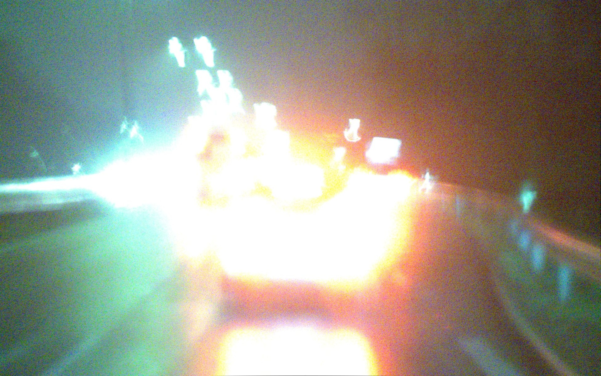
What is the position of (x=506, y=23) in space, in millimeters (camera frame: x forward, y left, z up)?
(29736, -5782, 4424)

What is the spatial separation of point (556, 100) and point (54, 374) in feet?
77.2

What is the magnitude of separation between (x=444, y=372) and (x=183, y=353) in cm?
234

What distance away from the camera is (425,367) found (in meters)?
8.45

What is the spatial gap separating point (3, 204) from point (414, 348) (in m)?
18.5

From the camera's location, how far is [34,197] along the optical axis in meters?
30.1

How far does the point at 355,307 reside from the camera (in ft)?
37.8

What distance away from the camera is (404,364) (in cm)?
868

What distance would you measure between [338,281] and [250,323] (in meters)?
1.12

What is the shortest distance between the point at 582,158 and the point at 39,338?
86.7ft

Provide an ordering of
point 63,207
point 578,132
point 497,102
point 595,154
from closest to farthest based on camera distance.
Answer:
point 578,132 → point 63,207 → point 595,154 → point 497,102

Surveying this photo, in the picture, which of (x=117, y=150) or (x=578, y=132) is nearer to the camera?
(x=578, y=132)

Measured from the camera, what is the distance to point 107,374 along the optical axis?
26.1ft

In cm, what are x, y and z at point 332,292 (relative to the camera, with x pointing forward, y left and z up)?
(1147, -37, -115)

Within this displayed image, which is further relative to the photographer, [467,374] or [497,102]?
[497,102]

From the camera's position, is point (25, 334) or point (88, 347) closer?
point (88, 347)

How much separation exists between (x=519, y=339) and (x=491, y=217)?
68.9 ft

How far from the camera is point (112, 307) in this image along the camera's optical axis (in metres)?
11.8

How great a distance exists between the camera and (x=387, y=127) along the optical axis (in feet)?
243

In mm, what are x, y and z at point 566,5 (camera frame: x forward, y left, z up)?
(25692, -6411, 4241)

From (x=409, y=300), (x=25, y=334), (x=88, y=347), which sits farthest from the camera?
(x=409, y=300)

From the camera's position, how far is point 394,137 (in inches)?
2911

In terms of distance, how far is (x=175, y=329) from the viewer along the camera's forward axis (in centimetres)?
1023
